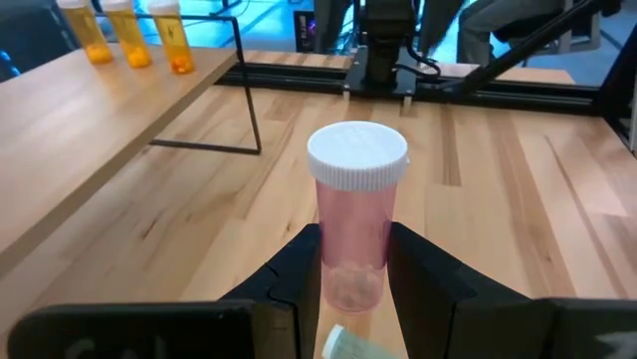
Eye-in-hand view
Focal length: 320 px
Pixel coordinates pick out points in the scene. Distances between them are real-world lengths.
- How far off is point (118, 65) from point (357, 257)? No need to be exact. Write numbers in words.
- Three hundred seventy millimetres
- Quick one: depth of point (342, 252)? No need to be exact. Write numbers in words.
- Ninety-nine millimetres
- Is point (174, 256) set back farther from the camera than point (357, 257)? Answer yes or no.
- Yes
- Determine whether point (210, 195) is located at a distance greater than 500 millimetres from the camera. Answer yes or no.
- No
